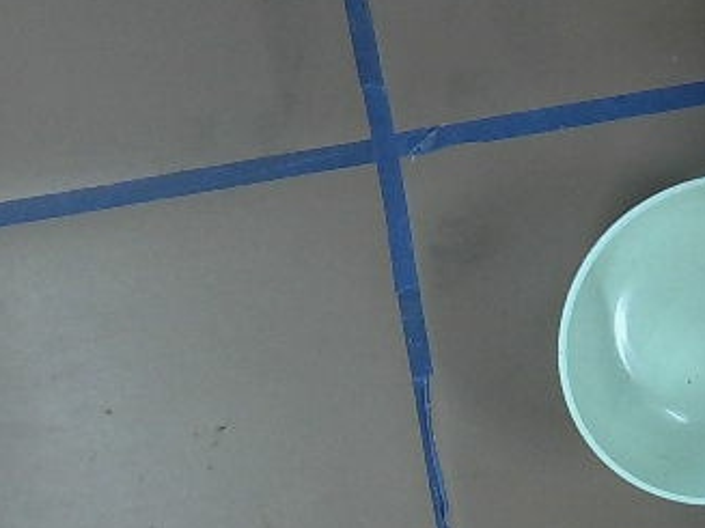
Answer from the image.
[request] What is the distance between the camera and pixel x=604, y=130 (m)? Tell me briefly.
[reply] That's 0.425 meters.
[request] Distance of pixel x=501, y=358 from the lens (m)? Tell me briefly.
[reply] Looks like 0.440 meters.
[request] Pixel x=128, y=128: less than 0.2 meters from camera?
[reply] Nope
